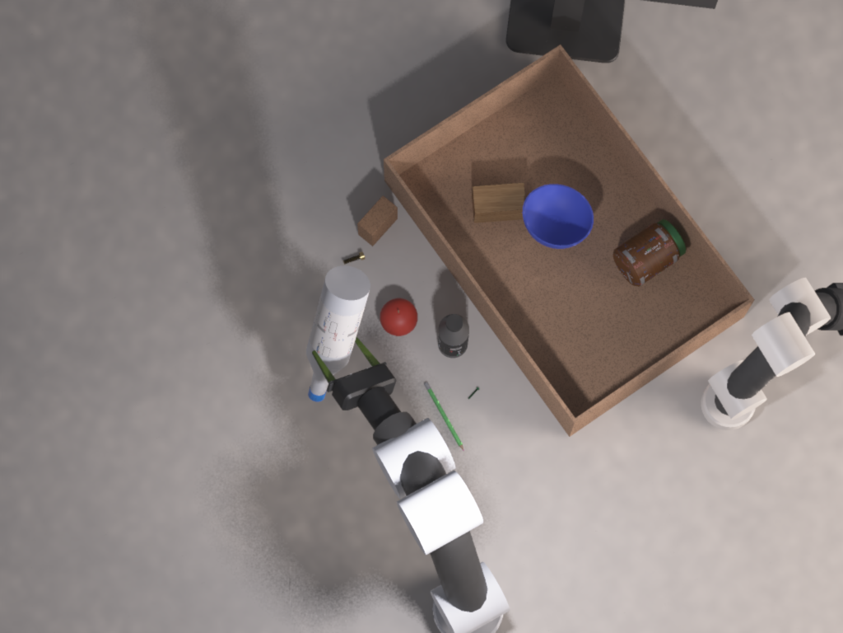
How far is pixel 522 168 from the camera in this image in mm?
3727

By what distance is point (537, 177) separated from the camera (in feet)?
12.21

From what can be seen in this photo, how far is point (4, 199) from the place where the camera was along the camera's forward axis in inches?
146.08

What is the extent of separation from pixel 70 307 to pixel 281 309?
1.291 ft

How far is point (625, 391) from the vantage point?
3534 mm

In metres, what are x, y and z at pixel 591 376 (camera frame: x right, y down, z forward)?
(0.313, 0.110, 3.621)

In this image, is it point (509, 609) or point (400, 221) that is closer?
point (509, 609)

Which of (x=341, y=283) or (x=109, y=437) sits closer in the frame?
(x=341, y=283)

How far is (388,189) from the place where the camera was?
3.72 meters

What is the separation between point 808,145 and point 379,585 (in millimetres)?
1167

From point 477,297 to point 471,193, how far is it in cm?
23.4

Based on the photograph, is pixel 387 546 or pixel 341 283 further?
pixel 387 546

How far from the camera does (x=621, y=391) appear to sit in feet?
11.51

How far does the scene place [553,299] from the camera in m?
3.66

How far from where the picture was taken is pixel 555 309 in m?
3.65

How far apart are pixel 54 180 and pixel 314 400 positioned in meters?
0.70

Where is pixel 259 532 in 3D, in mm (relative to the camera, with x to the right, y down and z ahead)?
(-292, 390, 3545)
